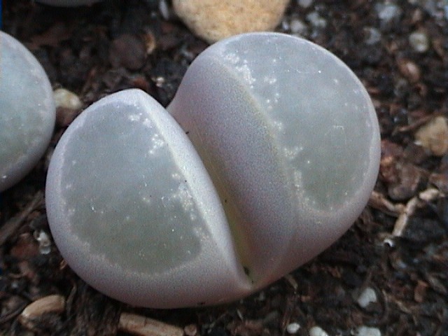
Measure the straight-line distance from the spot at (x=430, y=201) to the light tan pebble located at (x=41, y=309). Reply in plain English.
The real-world distance between the spot at (x=430, y=201) and the light tan pebble located at (x=41, y=309) is approximately 1.5 inches.
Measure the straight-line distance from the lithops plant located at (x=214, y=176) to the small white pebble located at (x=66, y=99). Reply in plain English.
The real-world distance between the lithops plant located at (x=214, y=176) and the small white pebble located at (x=66, y=99) is approximately 1.0 inches.
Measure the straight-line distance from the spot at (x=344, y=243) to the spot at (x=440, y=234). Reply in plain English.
The real-world distance between the spot at (x=344, y=243) and the spot at (x=440, y=234) is approximately 0.4 inches.
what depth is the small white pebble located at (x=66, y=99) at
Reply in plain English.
The small white pebble located at (x=66, y=99) sits 3.8 inches from the camera.
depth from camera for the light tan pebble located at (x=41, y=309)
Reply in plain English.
From the viewpoint of this photo, the light tan pebble located at (x=41, y=309) is 3.4 inches away.
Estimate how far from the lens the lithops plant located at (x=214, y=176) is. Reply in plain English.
From the look of it, the lithops plant located at (x=214, y=176) is 3.1 inches from the camera.
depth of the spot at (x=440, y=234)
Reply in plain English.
Measured from the camera, the spot at (x=440, y=234) is 3.6 inches away.
